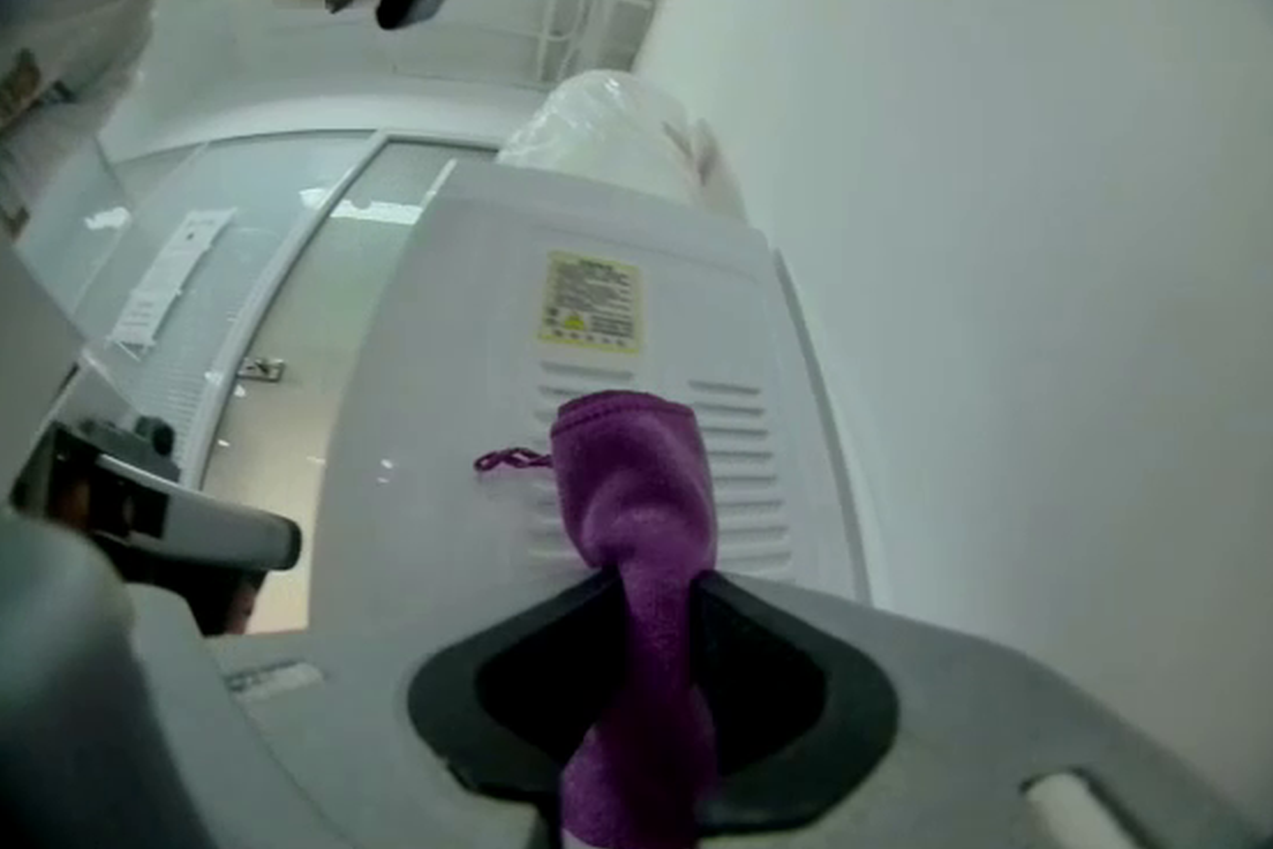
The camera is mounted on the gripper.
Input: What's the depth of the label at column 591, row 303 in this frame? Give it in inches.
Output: It's 7.6 in away.
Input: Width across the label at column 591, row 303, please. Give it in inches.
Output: The label at column 591, row 303: about 2.3 in.
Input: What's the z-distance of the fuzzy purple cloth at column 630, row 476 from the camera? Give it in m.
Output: Somewhere near 0.105 m.
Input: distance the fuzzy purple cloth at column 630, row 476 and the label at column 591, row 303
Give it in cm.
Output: roughly 12.1 cm
